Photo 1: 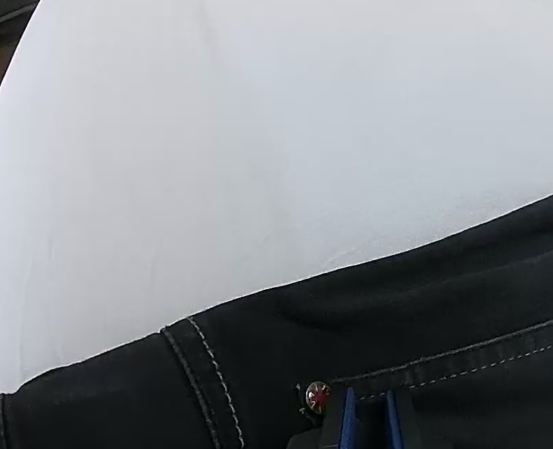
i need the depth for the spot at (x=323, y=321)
131 mm
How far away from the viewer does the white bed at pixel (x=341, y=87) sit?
213 mm
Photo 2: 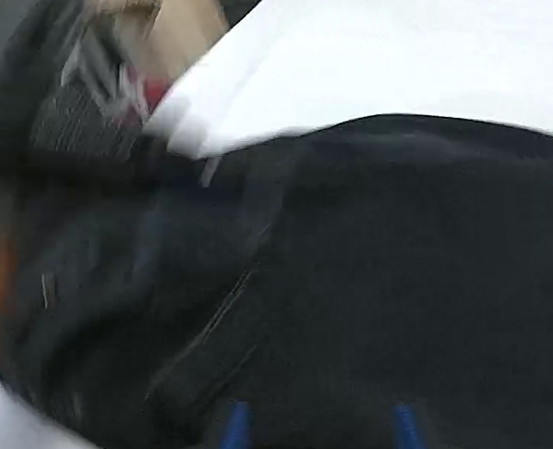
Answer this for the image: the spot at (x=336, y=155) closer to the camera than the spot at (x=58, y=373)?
no
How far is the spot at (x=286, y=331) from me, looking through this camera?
215 mm
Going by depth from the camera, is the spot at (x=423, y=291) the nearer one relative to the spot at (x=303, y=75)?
yes
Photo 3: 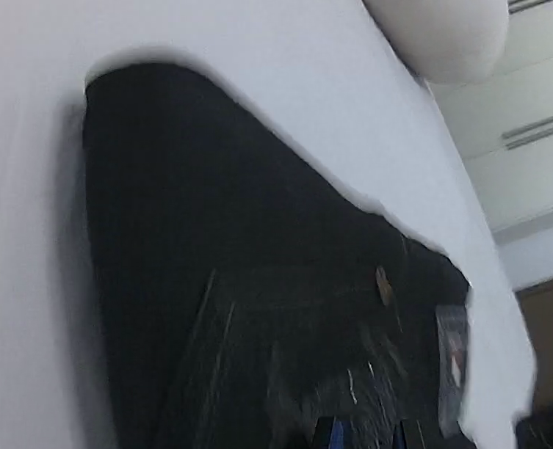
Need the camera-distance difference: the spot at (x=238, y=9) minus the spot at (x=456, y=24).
-585 mm
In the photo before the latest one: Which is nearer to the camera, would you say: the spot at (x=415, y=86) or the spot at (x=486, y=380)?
the spot at (x=486, y=380)
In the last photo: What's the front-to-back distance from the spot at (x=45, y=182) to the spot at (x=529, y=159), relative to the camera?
2472 mm
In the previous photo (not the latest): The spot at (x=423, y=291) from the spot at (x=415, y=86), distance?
249 mm
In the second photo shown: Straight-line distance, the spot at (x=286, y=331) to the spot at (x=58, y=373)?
140 mm
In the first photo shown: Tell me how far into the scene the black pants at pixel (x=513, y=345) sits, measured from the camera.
129 mm
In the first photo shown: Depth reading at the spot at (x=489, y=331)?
131 mm
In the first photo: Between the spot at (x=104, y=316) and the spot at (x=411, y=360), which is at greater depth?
the spot at (x=104, y=316)
